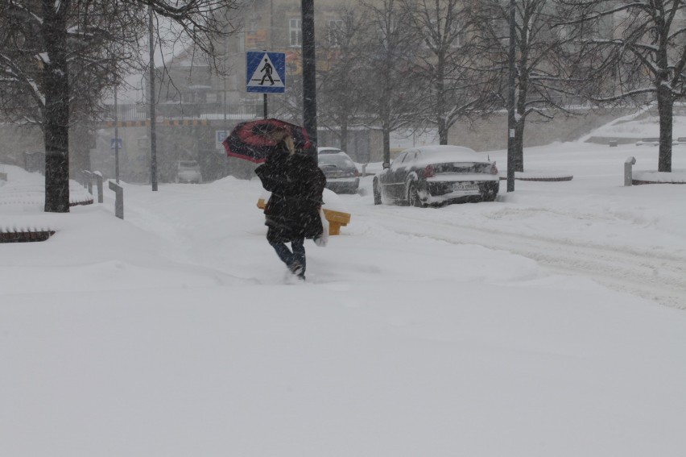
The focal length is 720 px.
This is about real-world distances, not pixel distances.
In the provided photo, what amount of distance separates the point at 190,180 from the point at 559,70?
29.6 metres

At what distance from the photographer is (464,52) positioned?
2416 centimetres

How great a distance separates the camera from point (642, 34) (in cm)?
1861

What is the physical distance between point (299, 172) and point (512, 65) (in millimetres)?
12119

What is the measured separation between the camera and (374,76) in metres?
33.0

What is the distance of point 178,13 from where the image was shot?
437 inches

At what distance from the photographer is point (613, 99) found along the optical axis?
63.9 ft

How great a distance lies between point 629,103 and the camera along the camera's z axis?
19609 millimetres

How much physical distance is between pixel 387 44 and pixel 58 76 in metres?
22.9

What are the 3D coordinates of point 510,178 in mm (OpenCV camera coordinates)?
(4268, -1275, 18469)

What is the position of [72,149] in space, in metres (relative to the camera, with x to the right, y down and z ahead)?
(-16.54, -4.82, 44.12)

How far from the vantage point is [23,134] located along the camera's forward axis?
41812 millimetres

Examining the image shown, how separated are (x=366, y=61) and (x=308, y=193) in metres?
27.2

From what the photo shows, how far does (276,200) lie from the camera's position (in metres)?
6.92

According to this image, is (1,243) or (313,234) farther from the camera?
(1,243)

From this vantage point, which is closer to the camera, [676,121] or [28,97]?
[28,97]

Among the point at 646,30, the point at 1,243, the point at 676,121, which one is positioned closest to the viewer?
the point at 1,243

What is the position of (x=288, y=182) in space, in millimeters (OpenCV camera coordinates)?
(-513, -433, 6824)

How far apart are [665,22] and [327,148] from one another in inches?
492

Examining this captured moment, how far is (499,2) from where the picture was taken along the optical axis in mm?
25562

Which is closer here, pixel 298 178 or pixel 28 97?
pixel 298 178

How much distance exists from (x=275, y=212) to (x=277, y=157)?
1.72 feet

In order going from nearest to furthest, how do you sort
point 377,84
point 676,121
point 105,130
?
point 377,84 < point 676,121 < point 105,130
